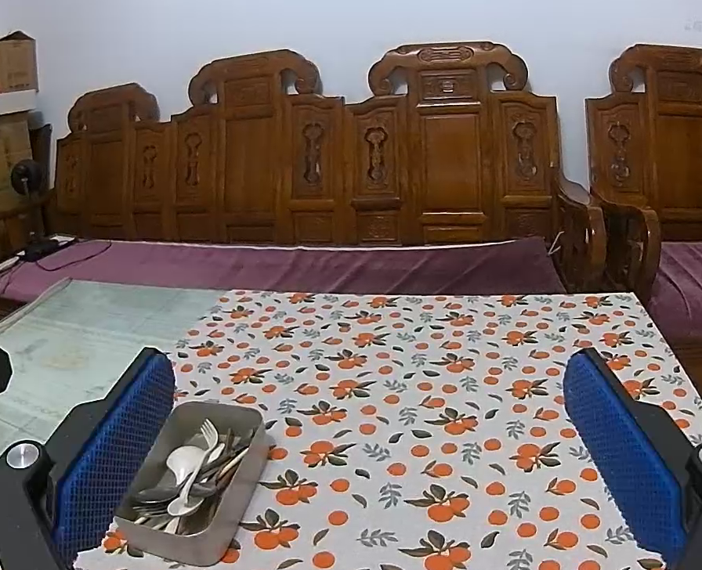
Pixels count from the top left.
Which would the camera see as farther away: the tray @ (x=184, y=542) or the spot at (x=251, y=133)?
The spot at (x=251, y=133)
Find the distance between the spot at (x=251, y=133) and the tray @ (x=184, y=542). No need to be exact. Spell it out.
One hundred forty-nine centimetres
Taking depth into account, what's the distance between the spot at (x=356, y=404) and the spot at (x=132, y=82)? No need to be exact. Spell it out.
One hundred seventy-three centimetres
